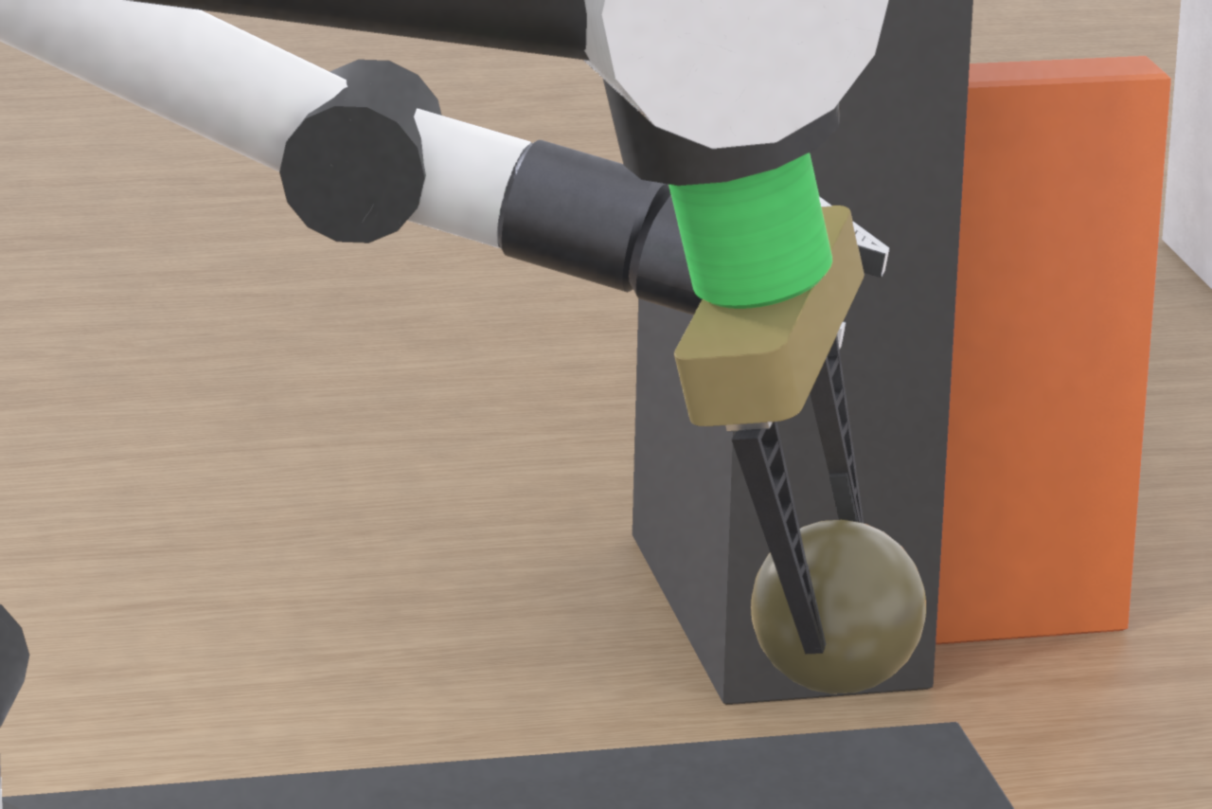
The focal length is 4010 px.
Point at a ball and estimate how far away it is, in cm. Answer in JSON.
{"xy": [850, 609], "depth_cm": 150.3}
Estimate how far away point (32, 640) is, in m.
3.734
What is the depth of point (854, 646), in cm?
150.6
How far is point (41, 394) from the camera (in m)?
4.299
